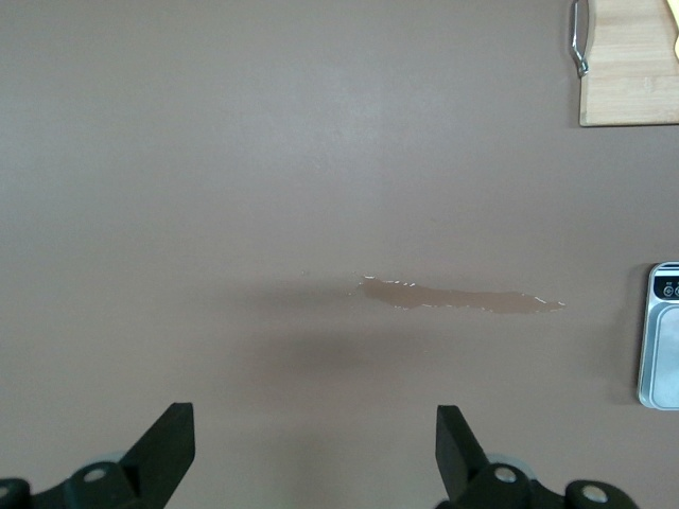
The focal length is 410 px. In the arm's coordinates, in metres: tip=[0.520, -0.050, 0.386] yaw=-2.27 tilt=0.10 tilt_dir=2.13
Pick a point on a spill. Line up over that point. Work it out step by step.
Spill: pixel (457, 299)
Where the gripper would land: (344, 250)
Offset right in the picture ≈ 0.153 m
Offset up in the picture ≈ -0.071 m
Picture right, in the arm's axes = (cos(yaw), sin(yaw)) = (cos(-2.27), sin(-2.27)) = (-0.644, -0.765)
Picture up, in the arm's axes = (-sin(yaw), cos(yaw)) = (0.765, -0.644)
Move = offset right * picture right + offset up * picture up = 0.153 * (-0.644, -0.765) + (-0.071) * (0.765, -0.644) = (-0.153, -0.071) m
Target = tip + move = (0.520, -0.050) + (-0.153, -0.071) = (0.367, -0.121) m
Length of the move = sqrt((-0.153)^2 + (-0.071)^2) = 0.169 m
Lined up to begin with (within 0.02 m)? 0.169 >= 0.02, so no
